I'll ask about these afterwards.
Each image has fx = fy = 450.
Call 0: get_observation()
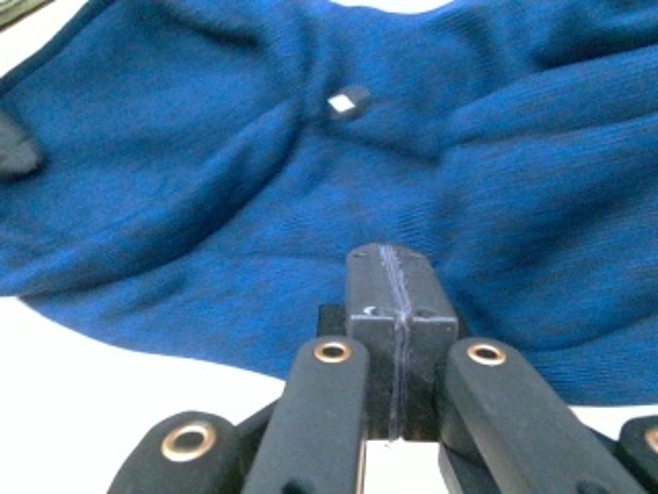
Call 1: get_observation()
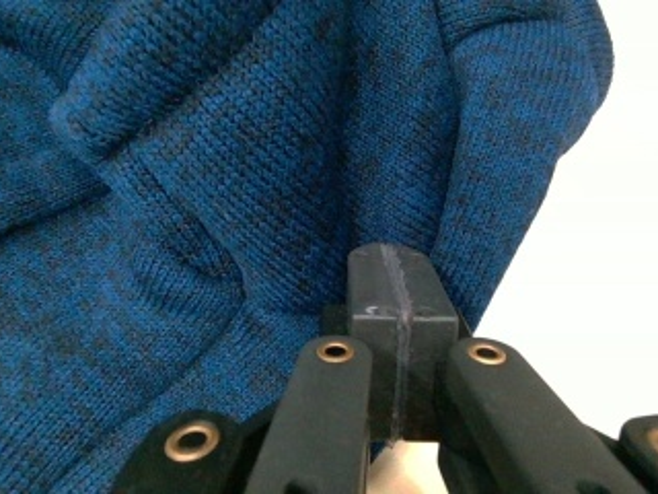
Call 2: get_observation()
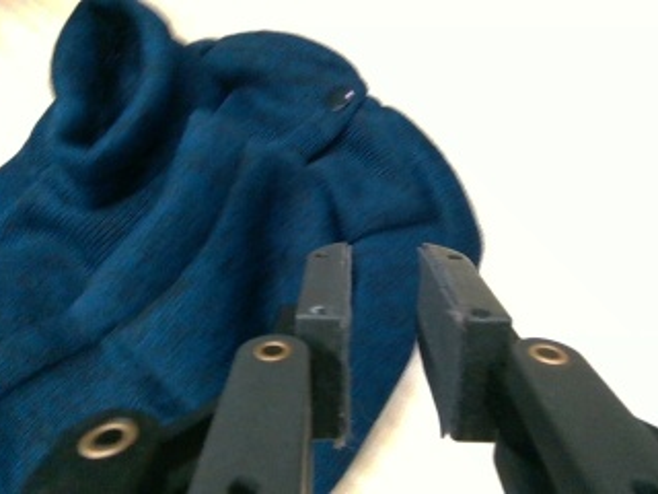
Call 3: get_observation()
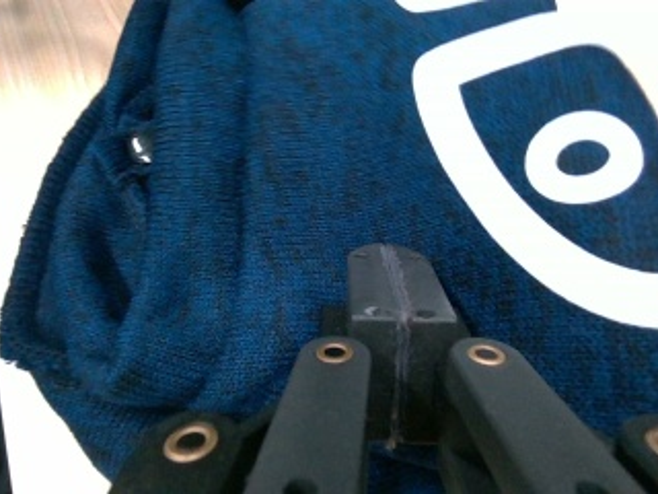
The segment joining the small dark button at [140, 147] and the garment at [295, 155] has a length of 5 cm.
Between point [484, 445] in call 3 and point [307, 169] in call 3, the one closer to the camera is point [484, 445] in call 3.
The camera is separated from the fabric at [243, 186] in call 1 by 11 cm.
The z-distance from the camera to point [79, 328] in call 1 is 11 cm.
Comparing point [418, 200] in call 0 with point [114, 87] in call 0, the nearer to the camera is point [418, 200] in call 0.
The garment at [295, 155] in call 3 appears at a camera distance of 12 cm.
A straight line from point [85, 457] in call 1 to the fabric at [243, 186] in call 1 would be 7 cm long.
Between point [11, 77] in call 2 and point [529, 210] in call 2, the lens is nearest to point [529, 210] in call 2.
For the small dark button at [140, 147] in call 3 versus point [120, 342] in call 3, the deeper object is the small dark button at [140, 147] in call 3.
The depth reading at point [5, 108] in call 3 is 21 cm.
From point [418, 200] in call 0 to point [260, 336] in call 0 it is 7 cm.
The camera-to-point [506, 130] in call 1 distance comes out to 10 cm.
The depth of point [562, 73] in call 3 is 13 cm.
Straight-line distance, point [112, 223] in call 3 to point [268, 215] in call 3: 5 cm.
